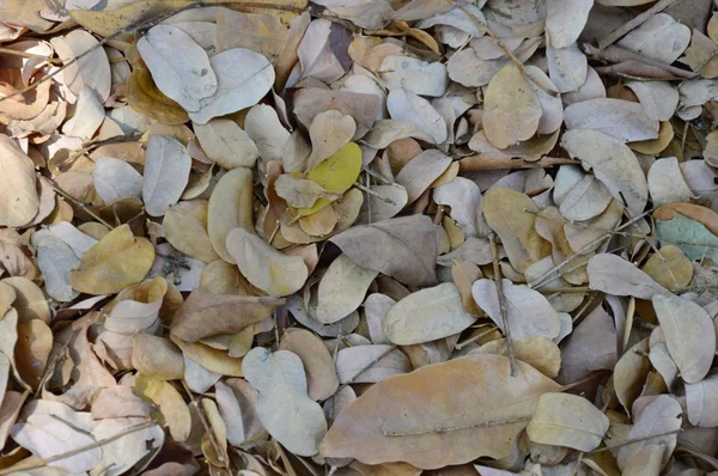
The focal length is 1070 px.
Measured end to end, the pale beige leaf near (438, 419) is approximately 4.1 in.
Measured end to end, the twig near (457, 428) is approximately 2.5 in.
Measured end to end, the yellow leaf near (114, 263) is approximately 1.6 in.
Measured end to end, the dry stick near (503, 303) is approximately 2.6 in.
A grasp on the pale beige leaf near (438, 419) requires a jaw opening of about 1.7 in.
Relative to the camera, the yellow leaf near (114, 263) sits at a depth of 19.1 in.
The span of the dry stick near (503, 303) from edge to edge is 0.1 in.
